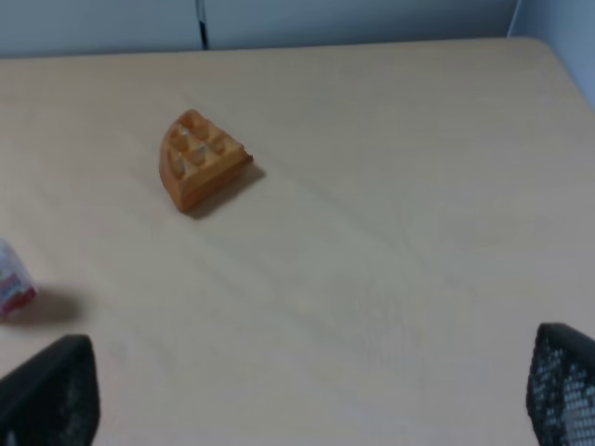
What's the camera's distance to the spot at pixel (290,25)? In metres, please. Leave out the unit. 0.681
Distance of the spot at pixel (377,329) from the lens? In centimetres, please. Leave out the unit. 43.0
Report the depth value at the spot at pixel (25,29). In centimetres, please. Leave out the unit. 63.9
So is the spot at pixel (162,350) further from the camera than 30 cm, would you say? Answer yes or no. Yes.
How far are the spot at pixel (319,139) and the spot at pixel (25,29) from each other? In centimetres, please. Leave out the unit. 35.8
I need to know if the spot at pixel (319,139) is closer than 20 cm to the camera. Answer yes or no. No.
